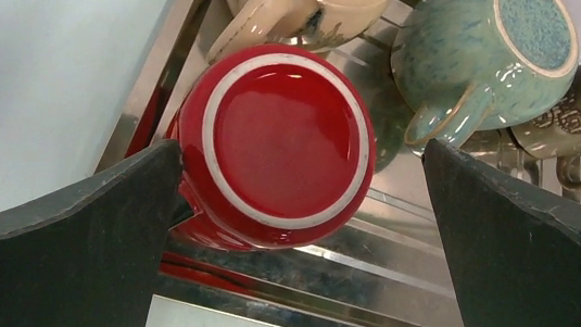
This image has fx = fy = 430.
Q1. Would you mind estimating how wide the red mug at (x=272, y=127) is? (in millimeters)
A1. about 77 millimeters

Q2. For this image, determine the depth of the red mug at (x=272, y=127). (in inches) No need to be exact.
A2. about 6 inches

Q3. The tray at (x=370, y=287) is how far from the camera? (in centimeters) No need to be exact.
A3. about 25 centimeters

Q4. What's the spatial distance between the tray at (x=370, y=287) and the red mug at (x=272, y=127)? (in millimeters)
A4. about 143 millimeters

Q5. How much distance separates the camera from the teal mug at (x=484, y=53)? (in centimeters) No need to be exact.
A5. about 24 centimeters

